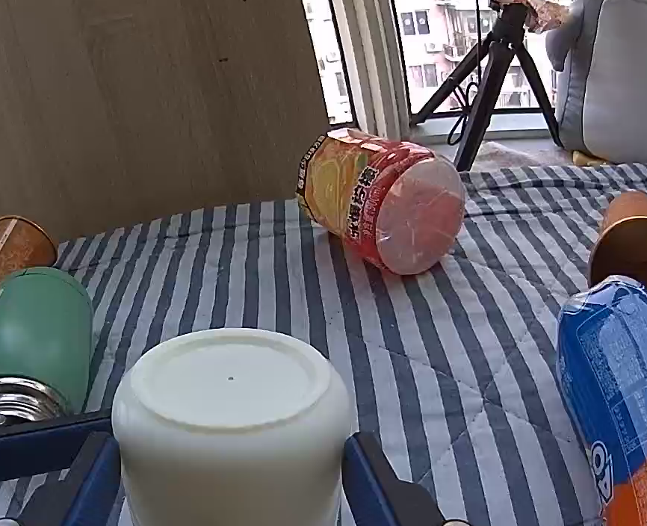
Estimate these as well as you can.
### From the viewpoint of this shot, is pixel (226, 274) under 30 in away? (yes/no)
yes

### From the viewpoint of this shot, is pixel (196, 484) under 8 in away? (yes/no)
yes

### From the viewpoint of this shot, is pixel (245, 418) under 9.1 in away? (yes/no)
yes

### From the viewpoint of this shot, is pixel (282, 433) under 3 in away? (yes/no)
no

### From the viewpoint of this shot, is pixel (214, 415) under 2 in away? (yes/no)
no

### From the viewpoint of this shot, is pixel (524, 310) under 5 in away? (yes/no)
no

